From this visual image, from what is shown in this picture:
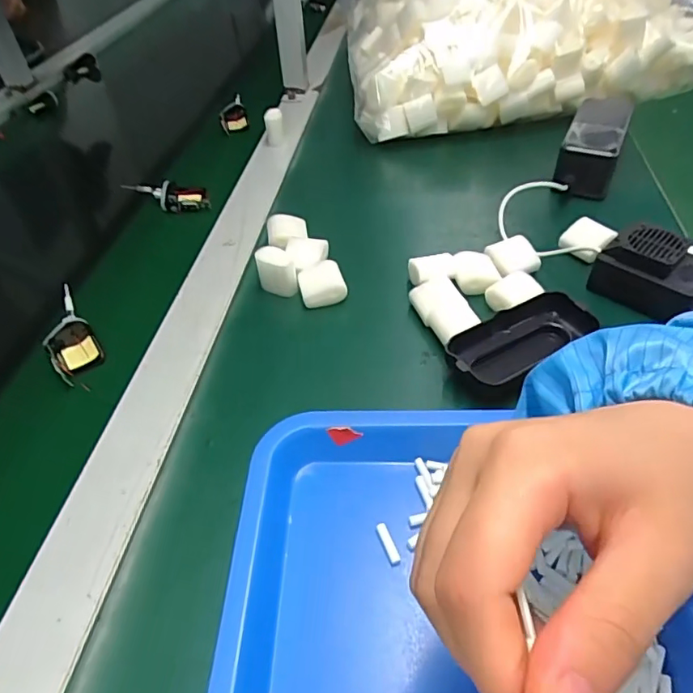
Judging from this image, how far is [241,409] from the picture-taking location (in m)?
0.374

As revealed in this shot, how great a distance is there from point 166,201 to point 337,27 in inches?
25.48

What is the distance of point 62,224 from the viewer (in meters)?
1.046

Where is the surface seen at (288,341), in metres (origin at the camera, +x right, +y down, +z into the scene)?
(-0.046, -0.004, 0.420)

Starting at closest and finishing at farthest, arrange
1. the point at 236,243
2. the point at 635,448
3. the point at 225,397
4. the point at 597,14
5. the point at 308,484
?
the point at 635,448
the point at 308,484
the point at 225,397
the point at 236,243
the point at 597,14

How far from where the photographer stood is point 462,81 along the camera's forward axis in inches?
24.01

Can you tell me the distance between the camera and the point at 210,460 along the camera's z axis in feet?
1.127

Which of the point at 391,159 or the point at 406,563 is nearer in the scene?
the point at 406,563

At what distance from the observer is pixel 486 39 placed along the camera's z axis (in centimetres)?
60.0

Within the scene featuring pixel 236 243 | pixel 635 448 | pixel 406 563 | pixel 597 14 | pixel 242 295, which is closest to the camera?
pixel 635 448

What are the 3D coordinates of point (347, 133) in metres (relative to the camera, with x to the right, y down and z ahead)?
(0.002, -0.268, 0.665)

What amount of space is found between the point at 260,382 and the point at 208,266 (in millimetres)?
154

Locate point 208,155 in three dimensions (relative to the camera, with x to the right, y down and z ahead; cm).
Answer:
(-35.4, -48.9, 135.3)

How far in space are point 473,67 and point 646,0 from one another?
0.655 ft

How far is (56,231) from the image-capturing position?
1.045 metres

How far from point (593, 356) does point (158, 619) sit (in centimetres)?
25.5

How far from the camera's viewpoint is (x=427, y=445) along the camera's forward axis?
0.321 meters

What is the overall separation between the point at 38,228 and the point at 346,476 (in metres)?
0.968

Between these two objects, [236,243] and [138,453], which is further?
[236,243]

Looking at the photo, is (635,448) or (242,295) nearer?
(635,448)

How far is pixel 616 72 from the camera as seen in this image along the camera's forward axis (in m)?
0.611

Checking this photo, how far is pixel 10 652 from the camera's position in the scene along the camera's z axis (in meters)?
0.264

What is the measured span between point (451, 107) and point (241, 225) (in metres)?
0.282
